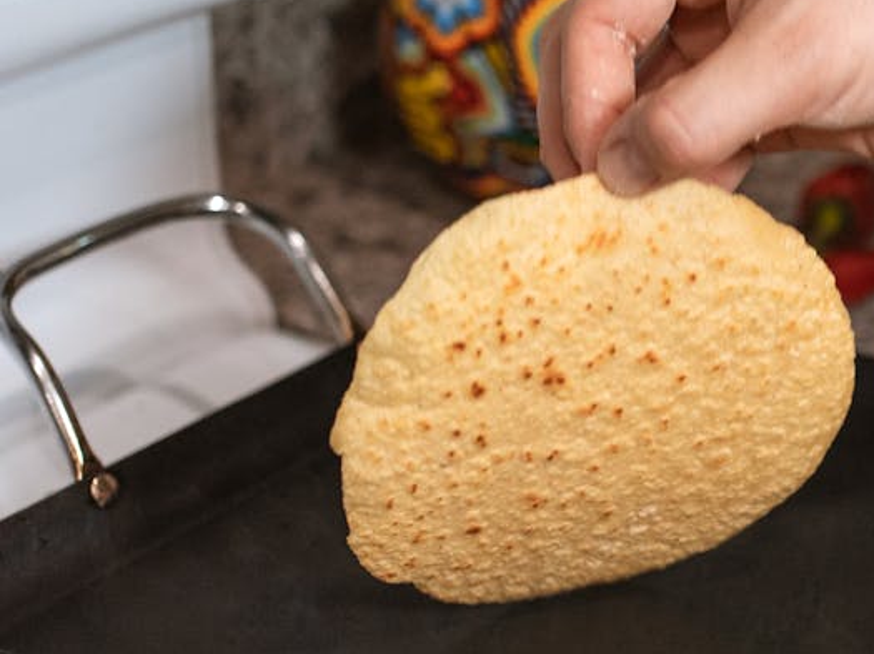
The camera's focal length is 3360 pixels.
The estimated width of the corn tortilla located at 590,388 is 146 mm.
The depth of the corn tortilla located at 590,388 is 920 mm.
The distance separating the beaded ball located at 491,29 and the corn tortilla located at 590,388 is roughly 281 mm.
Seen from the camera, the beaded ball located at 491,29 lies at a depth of 1172 mm.
